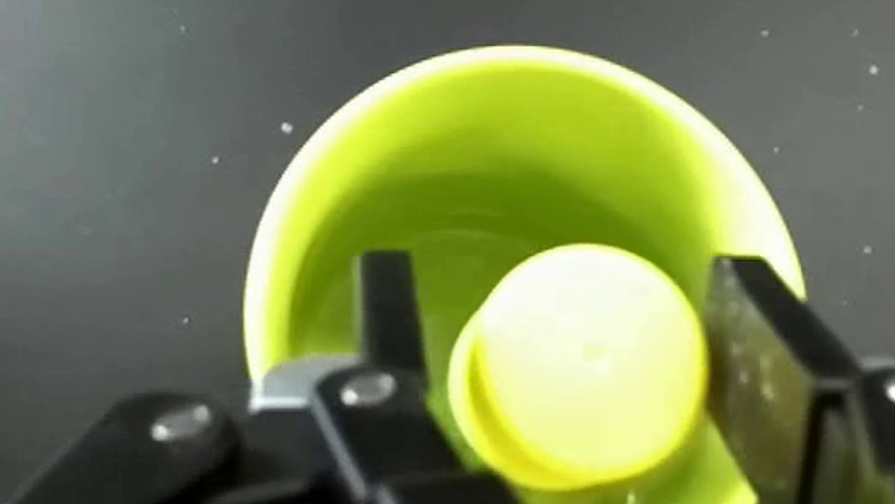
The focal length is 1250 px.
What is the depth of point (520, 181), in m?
0.24
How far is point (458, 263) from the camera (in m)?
0.27
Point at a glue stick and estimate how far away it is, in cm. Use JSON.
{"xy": [591, 361], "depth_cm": 15.8}
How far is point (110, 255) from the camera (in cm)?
28.6
